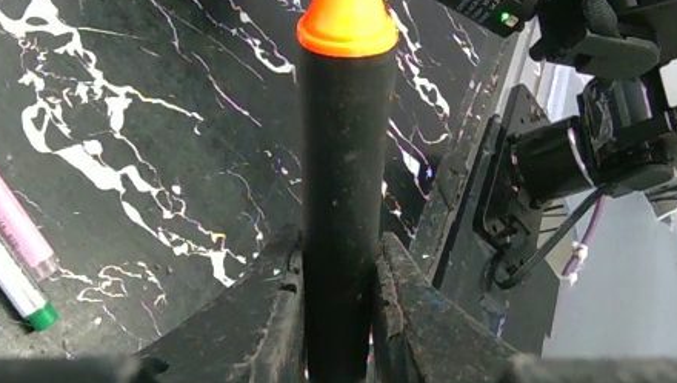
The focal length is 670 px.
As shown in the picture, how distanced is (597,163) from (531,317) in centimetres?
12.8

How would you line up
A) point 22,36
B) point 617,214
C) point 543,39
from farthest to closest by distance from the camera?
1. point 617,214
2. point 543,39
3. point 22,36

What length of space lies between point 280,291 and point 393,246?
0.031 m

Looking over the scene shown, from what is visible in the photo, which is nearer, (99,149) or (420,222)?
(99,149)

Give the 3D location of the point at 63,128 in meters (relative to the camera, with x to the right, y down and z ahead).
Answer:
(-0.115, -0.027, 0.279)

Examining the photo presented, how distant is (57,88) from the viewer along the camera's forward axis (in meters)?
0.282

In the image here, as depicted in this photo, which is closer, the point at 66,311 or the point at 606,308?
the point at 66,311

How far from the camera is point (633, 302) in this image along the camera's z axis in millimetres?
679

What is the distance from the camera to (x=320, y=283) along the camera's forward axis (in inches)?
4.73

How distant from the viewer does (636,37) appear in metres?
0.335

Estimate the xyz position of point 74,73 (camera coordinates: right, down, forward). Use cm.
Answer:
(-11.5, -5.2, 29.1)

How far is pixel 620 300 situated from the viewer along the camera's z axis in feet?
2.160

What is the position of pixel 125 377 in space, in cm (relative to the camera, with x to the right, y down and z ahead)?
(-1.1, 1.0, 3.6)

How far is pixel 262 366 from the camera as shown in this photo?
0.074 metres

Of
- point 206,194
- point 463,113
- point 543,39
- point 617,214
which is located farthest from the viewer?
point 617,214

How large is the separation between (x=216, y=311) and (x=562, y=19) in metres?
0.295

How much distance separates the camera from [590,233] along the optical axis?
62.3 cm

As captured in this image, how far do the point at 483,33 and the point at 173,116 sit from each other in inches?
15.06

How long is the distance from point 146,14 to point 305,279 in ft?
0.831

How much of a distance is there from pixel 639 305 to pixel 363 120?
67.7 cm

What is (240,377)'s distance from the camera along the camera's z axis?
66 millimetres

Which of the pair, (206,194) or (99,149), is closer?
(99,149)

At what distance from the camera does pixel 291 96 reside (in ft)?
1.281
